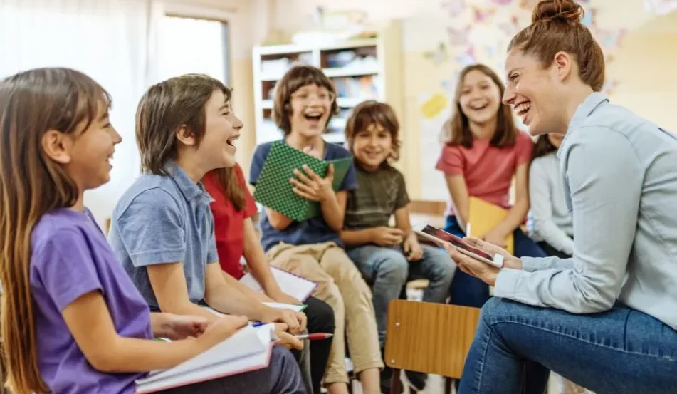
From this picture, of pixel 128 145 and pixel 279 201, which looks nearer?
pixel 279 201

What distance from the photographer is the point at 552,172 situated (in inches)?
95.9

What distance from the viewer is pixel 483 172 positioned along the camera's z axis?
2.58m

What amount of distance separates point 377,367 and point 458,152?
3.18ft

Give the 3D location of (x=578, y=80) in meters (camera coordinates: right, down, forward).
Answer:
(0.49, -0.24, 1.32)

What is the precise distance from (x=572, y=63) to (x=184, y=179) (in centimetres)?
89

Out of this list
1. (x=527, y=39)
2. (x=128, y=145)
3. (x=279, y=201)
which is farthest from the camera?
(x=128, y=145)

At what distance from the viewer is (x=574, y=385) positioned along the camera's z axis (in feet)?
7.07

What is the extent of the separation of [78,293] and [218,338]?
26 cm

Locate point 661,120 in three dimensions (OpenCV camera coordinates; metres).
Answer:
(1.79, -0.42, 3.59)

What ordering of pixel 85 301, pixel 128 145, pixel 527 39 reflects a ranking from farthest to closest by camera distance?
pixel 128 145, pixel 527 39, pixel 85 301

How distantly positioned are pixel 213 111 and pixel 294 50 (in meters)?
3.18

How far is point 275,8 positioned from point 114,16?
146cm

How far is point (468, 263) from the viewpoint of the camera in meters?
1.42

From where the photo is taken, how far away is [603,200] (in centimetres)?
114

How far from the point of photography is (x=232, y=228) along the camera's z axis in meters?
1.90

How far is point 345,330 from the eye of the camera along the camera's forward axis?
212 centimetres

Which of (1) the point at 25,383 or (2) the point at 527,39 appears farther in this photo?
(2) the point at 527,39

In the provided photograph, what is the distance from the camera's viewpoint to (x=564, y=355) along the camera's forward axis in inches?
47.3

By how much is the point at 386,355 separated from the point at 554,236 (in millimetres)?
879

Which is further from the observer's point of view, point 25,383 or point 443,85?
point 443,85

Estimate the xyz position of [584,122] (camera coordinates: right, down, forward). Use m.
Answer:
(0.46, -0.14, 1.22)

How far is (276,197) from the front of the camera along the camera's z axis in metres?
2.21
